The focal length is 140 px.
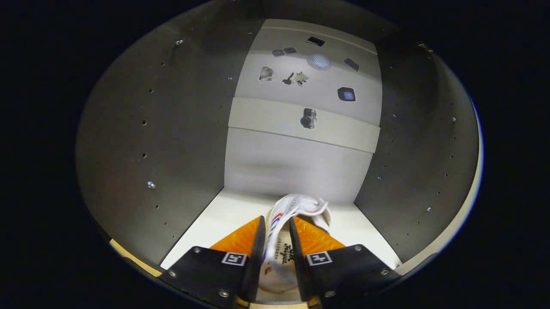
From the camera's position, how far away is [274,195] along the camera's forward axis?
323 millimetres

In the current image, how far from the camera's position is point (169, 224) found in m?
0.115

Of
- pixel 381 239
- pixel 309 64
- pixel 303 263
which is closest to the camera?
pixel 303 263

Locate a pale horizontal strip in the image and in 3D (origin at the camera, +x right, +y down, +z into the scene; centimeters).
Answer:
(300, 122), at (4.6, -9.0, 28.1)

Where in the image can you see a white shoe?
[296,210]

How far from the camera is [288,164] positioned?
0.304 metres

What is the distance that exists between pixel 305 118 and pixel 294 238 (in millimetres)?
254

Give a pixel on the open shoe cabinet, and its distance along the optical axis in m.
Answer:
[180,141], 0.139 m

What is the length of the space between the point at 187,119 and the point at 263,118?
0.166m

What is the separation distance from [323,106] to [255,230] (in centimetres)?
28.8

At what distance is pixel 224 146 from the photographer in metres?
0.284

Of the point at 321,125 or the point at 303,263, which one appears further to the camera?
the point at 321,125

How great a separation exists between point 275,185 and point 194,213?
19.1cm

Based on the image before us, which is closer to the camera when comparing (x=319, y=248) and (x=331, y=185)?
(x=319, y=248)

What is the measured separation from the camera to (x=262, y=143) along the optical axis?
0.292 meters

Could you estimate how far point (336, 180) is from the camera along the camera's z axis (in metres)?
0.315

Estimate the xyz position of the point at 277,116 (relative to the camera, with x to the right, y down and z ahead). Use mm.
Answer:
(-3, -104, 278)

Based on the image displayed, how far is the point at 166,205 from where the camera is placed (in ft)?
0.384

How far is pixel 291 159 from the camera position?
30.1 centimetres

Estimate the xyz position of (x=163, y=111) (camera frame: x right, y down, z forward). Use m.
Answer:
(-0.114, -0.055, 0.096)
